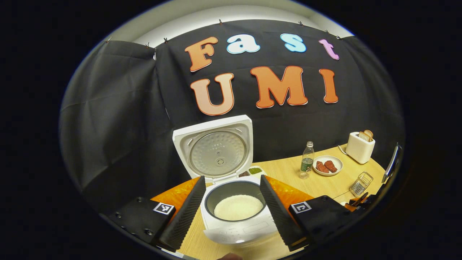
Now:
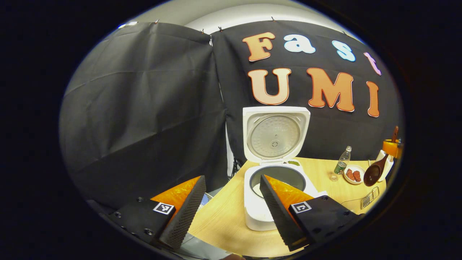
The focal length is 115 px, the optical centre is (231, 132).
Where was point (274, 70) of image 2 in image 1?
[216, 78]
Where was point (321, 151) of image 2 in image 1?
[283, 150]
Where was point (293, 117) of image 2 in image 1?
[232, 130]
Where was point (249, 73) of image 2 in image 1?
[192, 85]
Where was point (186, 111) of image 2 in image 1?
[132, 137]
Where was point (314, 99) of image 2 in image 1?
[262, 100]
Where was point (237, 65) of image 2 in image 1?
[180, 79]
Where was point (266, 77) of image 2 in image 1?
[209, 86]
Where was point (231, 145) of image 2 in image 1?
hidden
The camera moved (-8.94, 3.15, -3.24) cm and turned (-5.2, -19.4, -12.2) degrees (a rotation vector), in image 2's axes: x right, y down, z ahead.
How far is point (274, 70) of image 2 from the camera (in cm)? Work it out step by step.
Same point in image 1: (216, 78)
Lens distortion: too large to triangulate
Estimated depth ~ 65.7 cm
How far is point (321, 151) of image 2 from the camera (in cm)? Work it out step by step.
Same point in image 1: (283, 150)
Lens distortion: too large to triangulate
Estimated depth ~ 64.1 cm
